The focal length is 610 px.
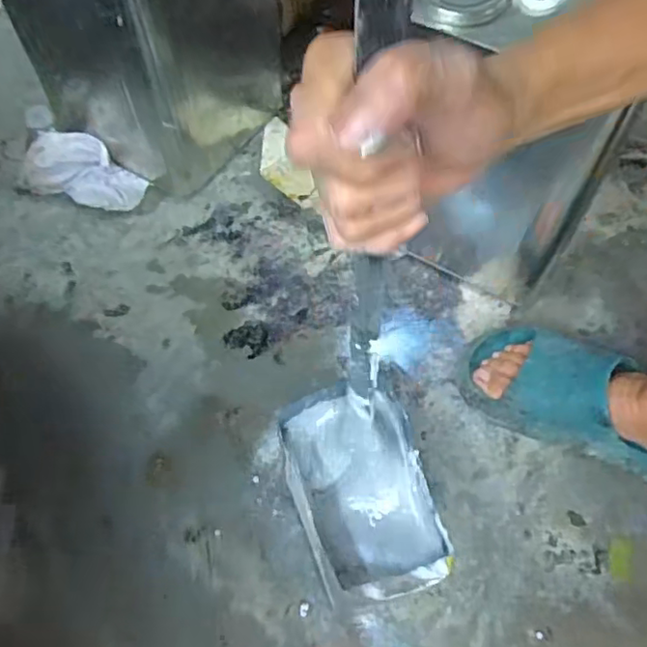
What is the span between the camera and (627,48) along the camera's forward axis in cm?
28.2

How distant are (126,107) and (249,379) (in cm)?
34.8

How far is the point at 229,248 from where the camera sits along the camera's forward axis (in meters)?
0.755

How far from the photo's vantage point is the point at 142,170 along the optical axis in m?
0.791

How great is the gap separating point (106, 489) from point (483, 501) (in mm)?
372

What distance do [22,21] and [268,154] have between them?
0.320m

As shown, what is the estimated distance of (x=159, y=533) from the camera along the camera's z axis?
22.96 inches

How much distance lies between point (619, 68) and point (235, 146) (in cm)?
61.7

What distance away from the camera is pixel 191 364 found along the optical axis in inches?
26.49

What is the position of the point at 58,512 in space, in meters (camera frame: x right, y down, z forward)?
(-0.252, 0.179, 0.577)

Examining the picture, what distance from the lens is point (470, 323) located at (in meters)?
0.704

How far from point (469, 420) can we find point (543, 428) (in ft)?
0.243

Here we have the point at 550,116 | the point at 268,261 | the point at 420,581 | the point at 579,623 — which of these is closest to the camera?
the point at 550,116

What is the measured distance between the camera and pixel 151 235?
765 millimetres

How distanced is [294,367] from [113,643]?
31.2cm

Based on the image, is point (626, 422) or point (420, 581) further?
point (626, 422)

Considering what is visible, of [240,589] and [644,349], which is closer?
[240,589]

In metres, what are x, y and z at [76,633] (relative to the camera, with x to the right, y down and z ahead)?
(-0.218, 0.275, 0.538)

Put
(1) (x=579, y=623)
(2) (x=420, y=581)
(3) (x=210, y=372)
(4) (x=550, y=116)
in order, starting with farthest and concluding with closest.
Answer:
(3) (x=210, y=372)
(1) (x=579, y=623)
(2) (x=420, y=581)
(4) (x=550, y=116)

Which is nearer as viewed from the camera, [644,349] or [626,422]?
[626,422]

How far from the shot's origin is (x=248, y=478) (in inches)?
24.10

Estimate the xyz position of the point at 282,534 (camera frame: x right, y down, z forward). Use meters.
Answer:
(-0.040, 0.204, 0.587)

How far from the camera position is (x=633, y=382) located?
0.565m
